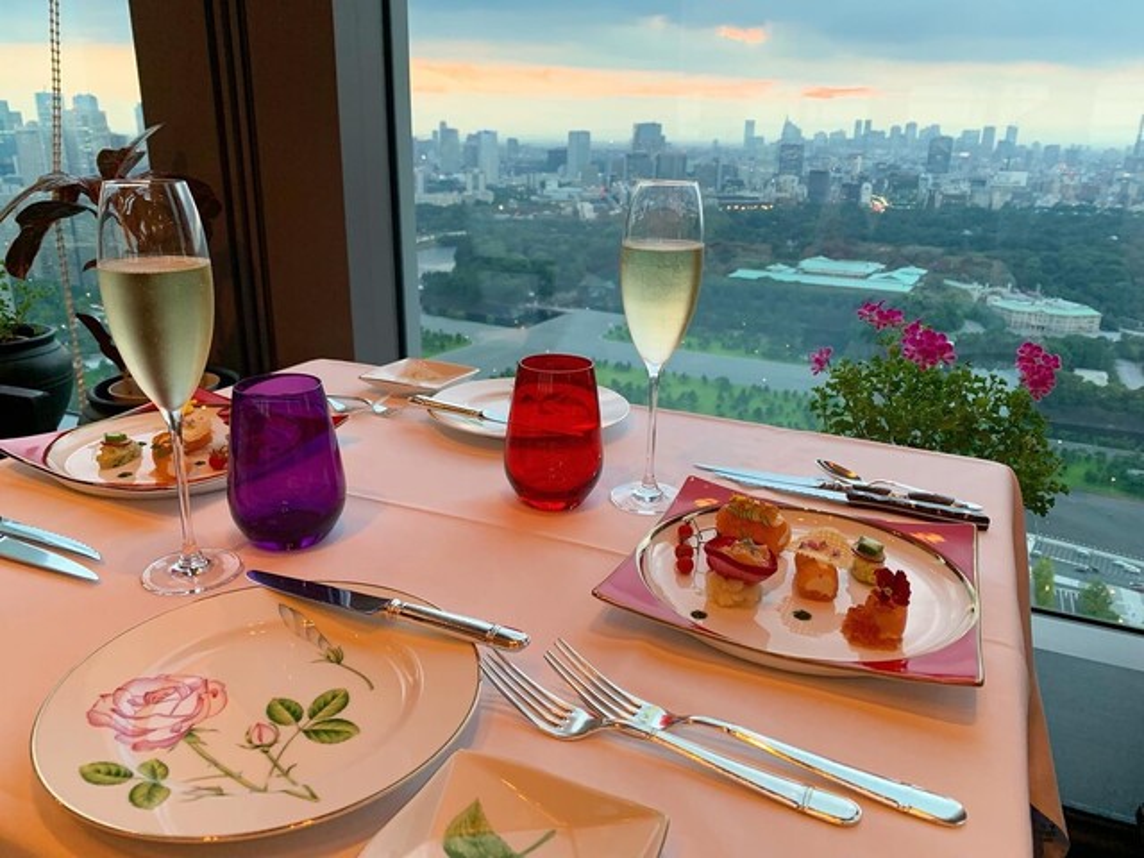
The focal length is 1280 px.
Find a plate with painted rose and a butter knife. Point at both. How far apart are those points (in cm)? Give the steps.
Plate with painted rose: at (251, 717), depth ≈ 59.7 cm
Butter knife: at (394, 608), depth ≈ 66.0 cm
Offset in the image plane ≈ 7.1 cm
Depth offset = 66.0 - 59.7 = 6.3 cm
Distance = √(offset in the image plane² + depth offset²) = √(7.1² + 6.3²) = 9.5 cm
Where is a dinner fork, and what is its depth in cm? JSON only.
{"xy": [773, 746], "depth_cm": 58.6}
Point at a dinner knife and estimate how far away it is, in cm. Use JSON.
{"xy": [869, 499], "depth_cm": 84.4}
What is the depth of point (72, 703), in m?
0.590
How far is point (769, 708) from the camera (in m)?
0.621
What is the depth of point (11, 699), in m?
0.618
